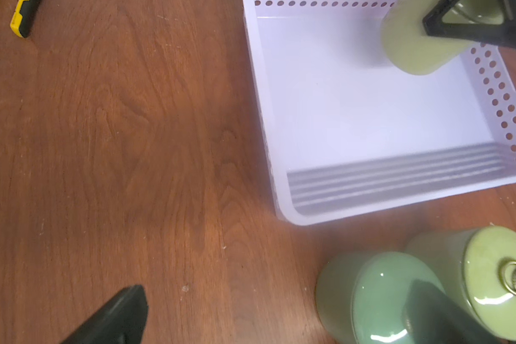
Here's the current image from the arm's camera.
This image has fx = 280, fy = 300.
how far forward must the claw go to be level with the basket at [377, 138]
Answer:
23.5 centimeters
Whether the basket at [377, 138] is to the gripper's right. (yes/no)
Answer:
Yes
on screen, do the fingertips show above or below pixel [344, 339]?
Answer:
Above
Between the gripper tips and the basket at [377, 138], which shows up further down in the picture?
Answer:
The gripper tips
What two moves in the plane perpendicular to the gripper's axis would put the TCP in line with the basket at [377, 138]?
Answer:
Right 11.5 centimeters; down 7.3 centimeters
